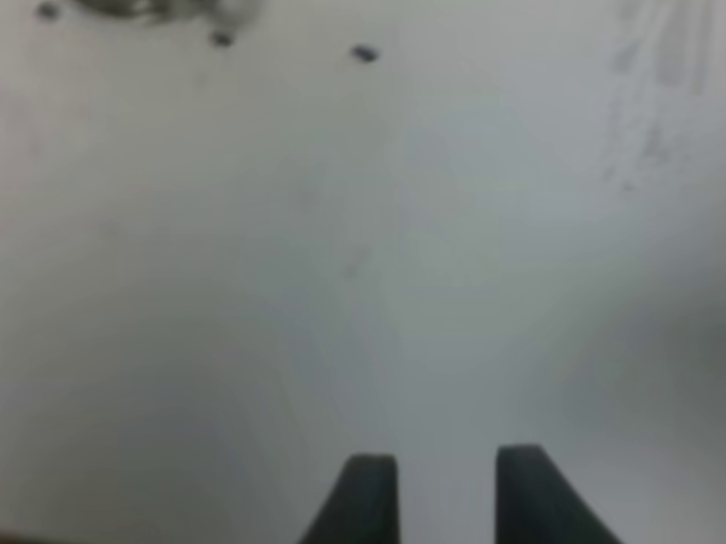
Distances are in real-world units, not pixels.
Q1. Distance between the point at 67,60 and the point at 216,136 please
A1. 3.3 inches

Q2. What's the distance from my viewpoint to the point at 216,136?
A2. 16.8 inches

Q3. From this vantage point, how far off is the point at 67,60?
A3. 17.4 inches

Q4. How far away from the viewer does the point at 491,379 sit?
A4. 15.3 inches

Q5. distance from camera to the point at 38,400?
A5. 15.7 inches

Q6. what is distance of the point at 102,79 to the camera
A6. 17.3 inches

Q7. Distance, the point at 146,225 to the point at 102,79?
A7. 3.1 inches

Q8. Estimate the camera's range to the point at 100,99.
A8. 17.2 inches

